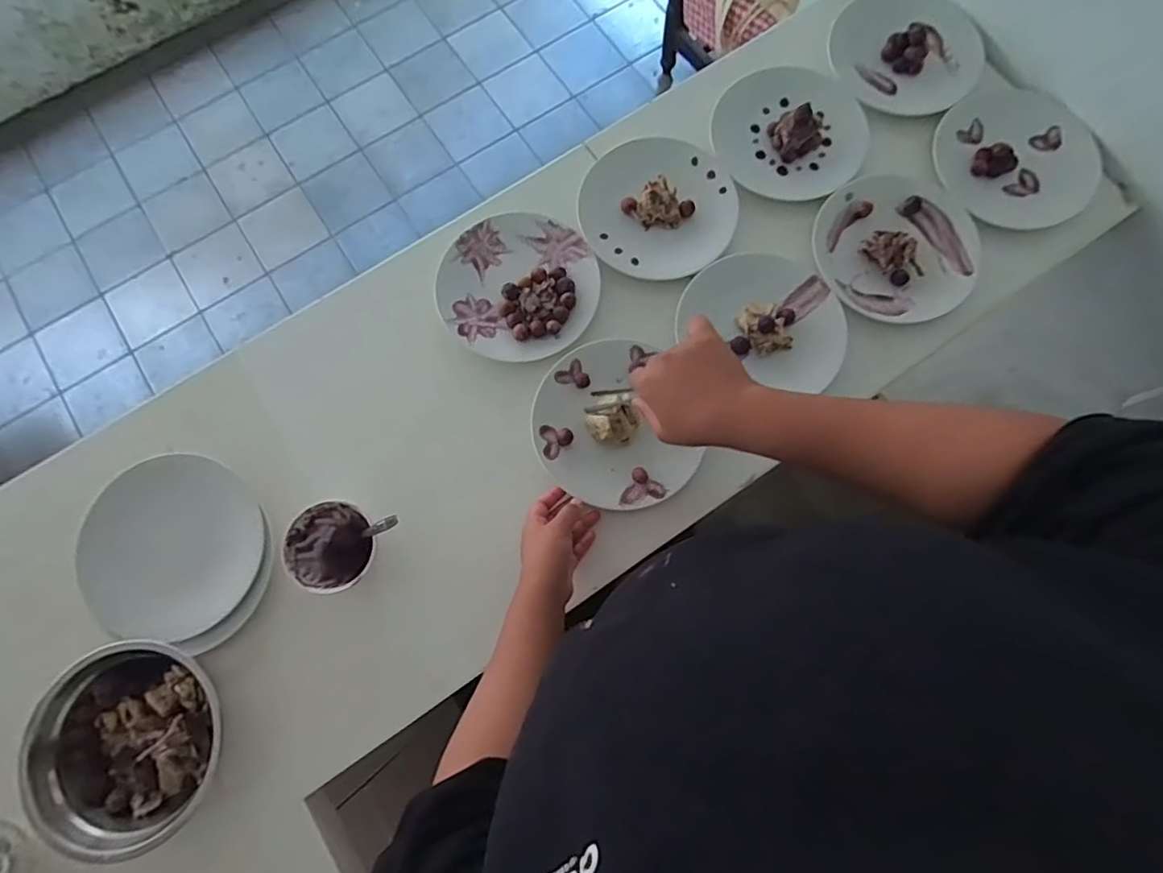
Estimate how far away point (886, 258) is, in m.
0.743
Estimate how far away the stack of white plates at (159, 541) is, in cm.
65.7
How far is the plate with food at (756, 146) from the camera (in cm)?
79.5
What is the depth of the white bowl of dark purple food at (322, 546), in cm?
64.9
